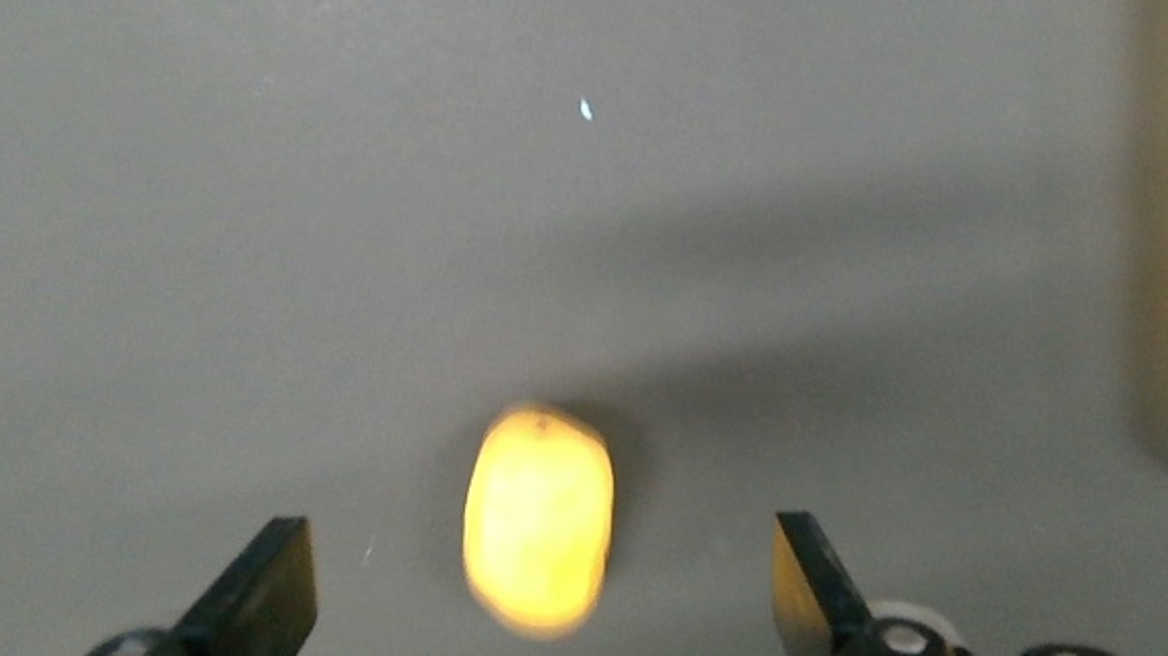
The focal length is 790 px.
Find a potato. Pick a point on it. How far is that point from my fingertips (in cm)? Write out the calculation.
Where the fingertips would meet: pixel (546, 566), depth: about 16.4 cm
Potato: pixel (539, 518), depth: about 29.6 cm
Ahead = object depth - fingertip depth = 29.6 - 16.4 = 13.2 cm
Right of the fingertips: about -1.1 cm
Down from the fingertips: about 3.2 cm
Straight-line distance = sqrt(ahead^2 + right^2 + down^2) = sqrt(13.2^2 + (-1.1)^2 + 3.2^2) = 13.6 cm
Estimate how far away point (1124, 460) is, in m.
0.354
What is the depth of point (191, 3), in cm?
30.6
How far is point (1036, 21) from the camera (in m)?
0.311
